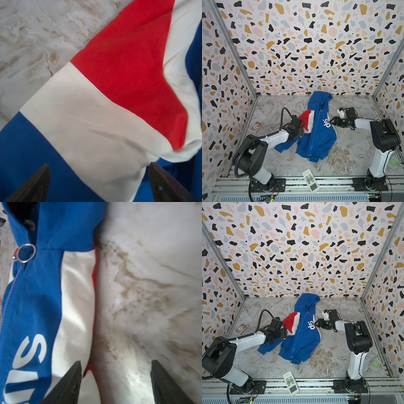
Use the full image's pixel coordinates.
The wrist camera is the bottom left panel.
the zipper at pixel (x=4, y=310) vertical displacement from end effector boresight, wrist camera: up 1.9 cm
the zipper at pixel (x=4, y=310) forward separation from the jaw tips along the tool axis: 5.6 cm
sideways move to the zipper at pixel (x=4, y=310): left 13.1 cm
